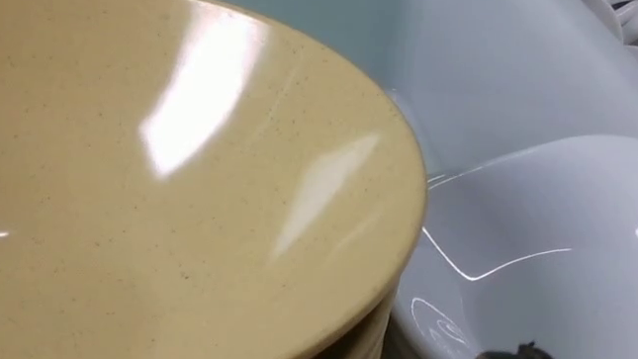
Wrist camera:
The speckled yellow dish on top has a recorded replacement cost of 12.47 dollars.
What's the camera depth reading for the white dishes near (614, 261)?
=> The white dishes near (614, 261) sit about 0.309 m away.
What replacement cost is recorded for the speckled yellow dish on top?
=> 12.47 dollars
What distance separates the white dishes near (614, 261) from the spot at pixel (248, 300)?
=> The distance is about 0.125 m.
Tell which is farther away: the spot at pixel (248, 300) or the spot at pixel (183, 51).
=> the spot at pixel (183, 51)
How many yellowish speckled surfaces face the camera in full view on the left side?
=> Just one
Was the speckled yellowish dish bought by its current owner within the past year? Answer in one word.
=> Unknown
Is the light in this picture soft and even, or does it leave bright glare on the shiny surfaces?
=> It leaves bright glare
